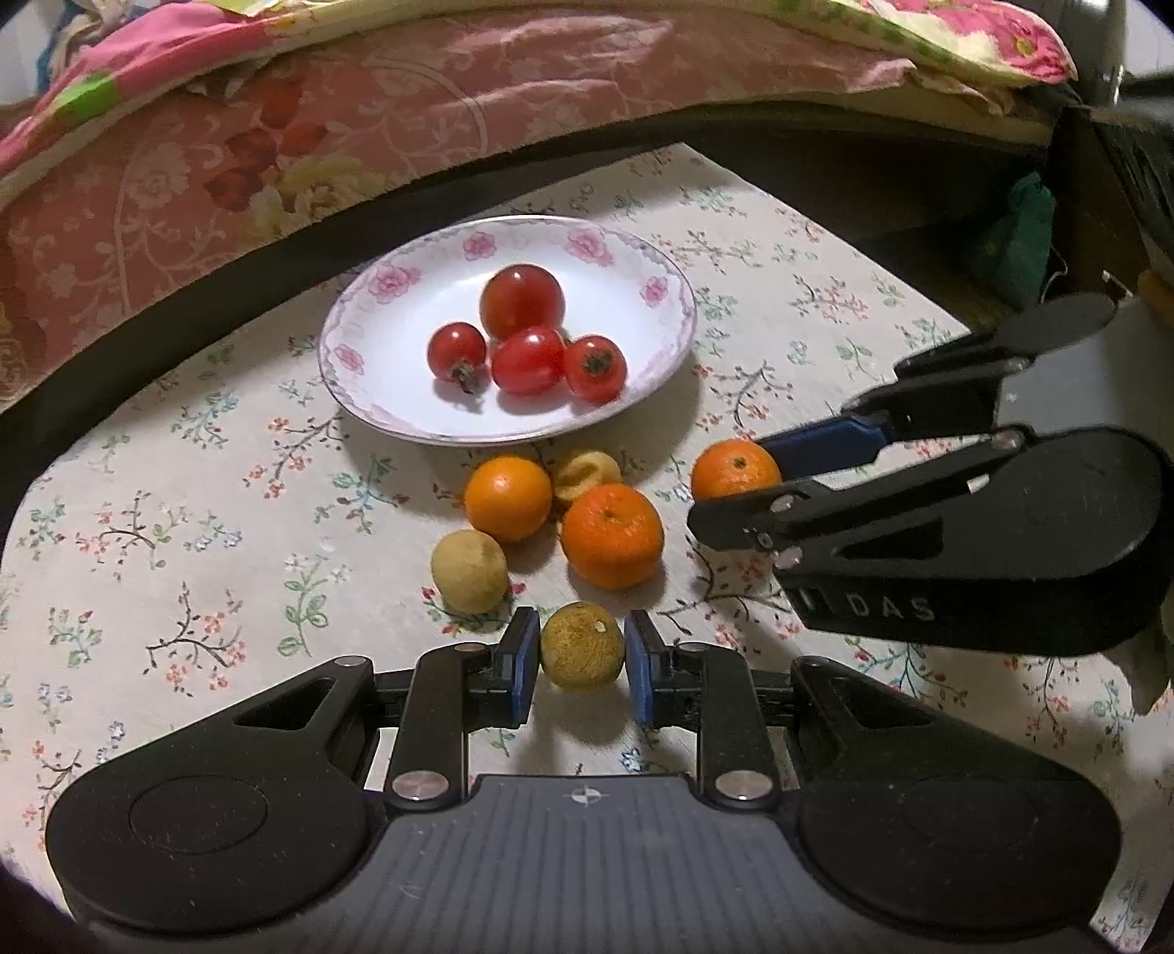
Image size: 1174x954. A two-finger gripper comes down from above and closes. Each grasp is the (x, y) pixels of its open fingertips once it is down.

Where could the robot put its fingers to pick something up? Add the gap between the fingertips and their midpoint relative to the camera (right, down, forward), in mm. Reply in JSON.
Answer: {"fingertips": [[553, 630], [663, 486]], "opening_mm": 75, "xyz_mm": [10, 20, 201]}

